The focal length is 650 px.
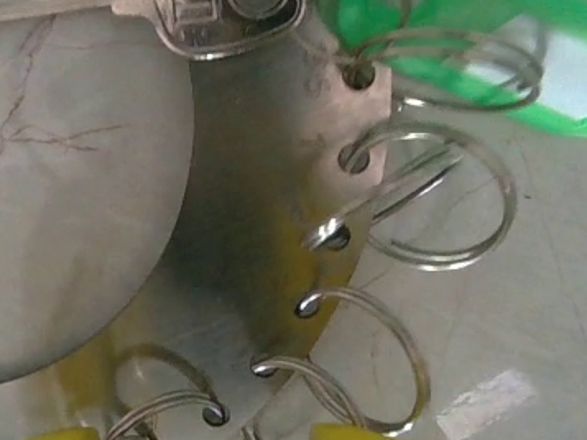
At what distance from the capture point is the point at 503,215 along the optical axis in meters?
0.102

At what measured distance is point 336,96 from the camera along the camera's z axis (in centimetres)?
9.4

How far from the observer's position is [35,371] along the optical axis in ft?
0.324

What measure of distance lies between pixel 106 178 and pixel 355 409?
54 millimetres

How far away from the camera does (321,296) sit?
0.327 feet

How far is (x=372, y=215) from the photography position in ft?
0.321

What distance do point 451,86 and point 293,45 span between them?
2.2 centimetres

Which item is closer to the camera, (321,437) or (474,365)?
(321,437)

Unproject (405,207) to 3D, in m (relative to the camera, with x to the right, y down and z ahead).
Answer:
(0.016, -0.002, 0.100)

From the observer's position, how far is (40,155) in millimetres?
90

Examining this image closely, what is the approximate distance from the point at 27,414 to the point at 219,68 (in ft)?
0.209

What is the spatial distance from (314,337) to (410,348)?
1.6 cm

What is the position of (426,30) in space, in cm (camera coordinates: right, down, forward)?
(1.5, -2.2, 7.7)

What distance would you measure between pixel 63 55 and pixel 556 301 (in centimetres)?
8.3

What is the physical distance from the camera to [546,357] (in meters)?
0.110

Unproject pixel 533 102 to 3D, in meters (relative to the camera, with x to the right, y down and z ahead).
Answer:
(0.031, -0.016, 0.090)

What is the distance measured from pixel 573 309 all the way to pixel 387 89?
46 mm

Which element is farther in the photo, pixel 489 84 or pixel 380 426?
pixel 380 426

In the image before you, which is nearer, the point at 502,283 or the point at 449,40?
the point at 449,40

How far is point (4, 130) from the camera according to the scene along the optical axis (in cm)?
8.8

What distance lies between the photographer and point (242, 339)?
3.98 inches
